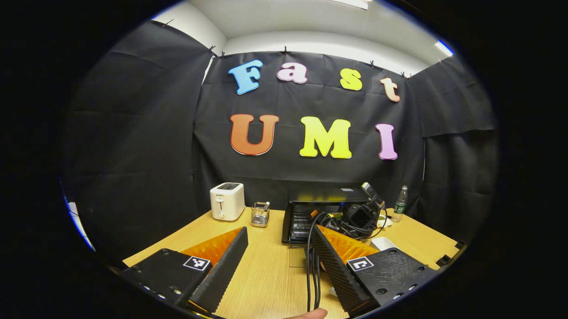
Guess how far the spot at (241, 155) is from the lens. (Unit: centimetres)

85.4 cm.

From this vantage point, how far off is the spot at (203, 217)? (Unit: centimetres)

Somewhere near 54.1 cm.

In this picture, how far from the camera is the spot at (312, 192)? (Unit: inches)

Estimated at 20.5 in.

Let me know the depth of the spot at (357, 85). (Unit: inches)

Approximately 35.0 in.

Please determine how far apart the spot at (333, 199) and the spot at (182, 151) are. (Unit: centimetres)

That's roughly 81.9 cm.

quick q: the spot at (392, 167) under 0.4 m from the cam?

no

